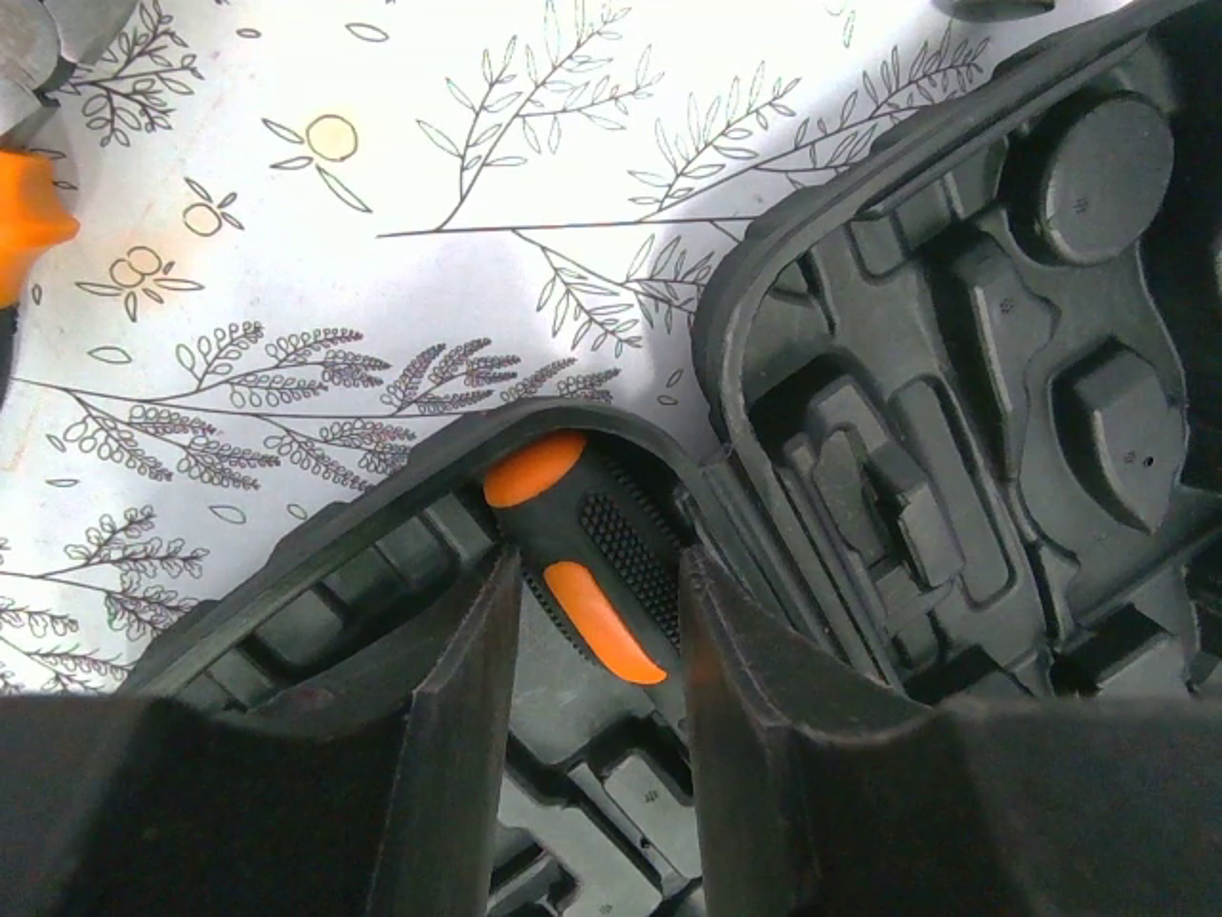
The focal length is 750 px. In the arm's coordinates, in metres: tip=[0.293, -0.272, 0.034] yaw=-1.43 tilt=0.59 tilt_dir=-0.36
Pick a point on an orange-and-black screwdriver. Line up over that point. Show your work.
Orange-and-black screwdriver: at (600, 545)
Spot straight below the gripper: (596, 560)
Offset right in the image ≈ 0.000 m
Offset up in the image ≈ 0.004 m
Image right, in the arm's axes = (cos(yaw), sin(yaw)) = (cos(-1.43), sin(-1.43)) = (0.140, -0.990)
Image up, in the arm's axes = (-sin(yaw), cos(yaw)) = (0.990, 0.140)
Move = offset right × image right + offset up × image up = 0.000 × (0.140, -0.990) + 0.004 × (0.990, 0.140) = (0.004, 0.001) m
Target = tip + move = (0.293, -0.272) + (0.004, 0.001) = (0.297, -0.271) m
Length of the move = √(0.004² + 0.001²) = 0.004 m
Lined up already (within 0.02 m)? 0.004 < 0.02, so yes
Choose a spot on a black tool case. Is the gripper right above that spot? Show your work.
Black tool case: at (957, 344)
Spot straight below the gripper: (596, 560)
Offset right in the image ≈ 0.094 m
Offset up in the image ≈ 0.035 m
Image right, in the arm's axes = (cos(yaw), sin(yaw)) = (cos(-1.43), sin(-1.43)) = (0.140, -0.990)
Image up, in the arm's axes = (-sin(yaw), cos(yaw)) = (0.990, 0.140)
Move = offset right × image right + offset up × image up = 0.094 × (0.140, -0.990) + 0.035 × (0.990, 0.140) = (0.048, -0.088) m
Target = tip + move = (0.293, -0.272) + (0.048, -0.088) = (0.341, -0.360) m
Length of the move = √(0.048² + (-0.088)²) = 0.100 m
Lined up (within 0.02 m)? 0.100 ≥ 0.02, so no
